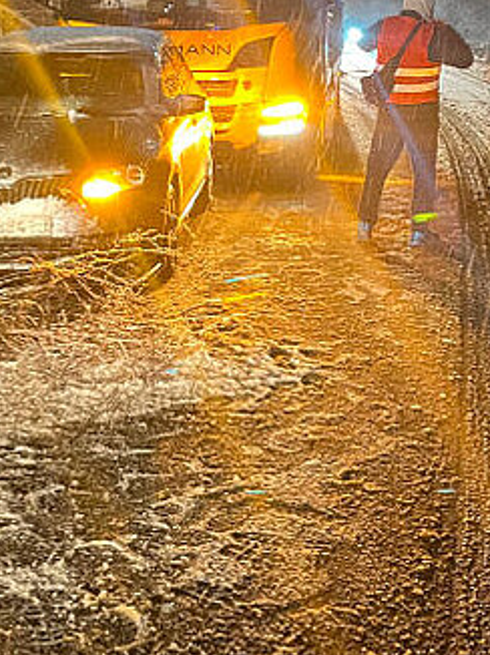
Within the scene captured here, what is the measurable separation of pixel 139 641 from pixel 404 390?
211 centimetres

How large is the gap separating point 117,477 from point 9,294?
8.40 feet

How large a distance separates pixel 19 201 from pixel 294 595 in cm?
357

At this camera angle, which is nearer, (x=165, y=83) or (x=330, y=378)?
(x=330, y=378)

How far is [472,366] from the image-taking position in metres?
4.89

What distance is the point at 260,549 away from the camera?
10.7 ft

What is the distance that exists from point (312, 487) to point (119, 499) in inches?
27.5

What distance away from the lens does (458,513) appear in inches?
138

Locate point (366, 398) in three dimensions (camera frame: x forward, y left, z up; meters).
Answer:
(4.49, -0.55, -0.31)

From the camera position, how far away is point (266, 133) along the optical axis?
30.4 ft

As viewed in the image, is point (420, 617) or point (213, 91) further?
point (213, 91)

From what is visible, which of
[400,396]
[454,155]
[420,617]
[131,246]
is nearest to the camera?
[420,617]

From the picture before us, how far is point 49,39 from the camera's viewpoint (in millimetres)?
7446

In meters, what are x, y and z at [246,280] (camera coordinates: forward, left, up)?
(6.36, -0.01, 0.32)

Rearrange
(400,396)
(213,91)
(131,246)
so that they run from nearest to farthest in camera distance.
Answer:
(400,396) < (131,246) < (213,91)

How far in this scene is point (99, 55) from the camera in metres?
7.16

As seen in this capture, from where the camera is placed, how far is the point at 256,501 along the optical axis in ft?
11.7

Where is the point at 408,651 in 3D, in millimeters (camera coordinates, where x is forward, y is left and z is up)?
(2795, -450, -875)

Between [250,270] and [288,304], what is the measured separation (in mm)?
835

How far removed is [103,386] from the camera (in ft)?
15.3

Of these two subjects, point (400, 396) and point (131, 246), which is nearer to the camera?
point (400, 396)

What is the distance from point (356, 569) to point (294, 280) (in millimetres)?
3362

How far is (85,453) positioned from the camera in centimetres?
396
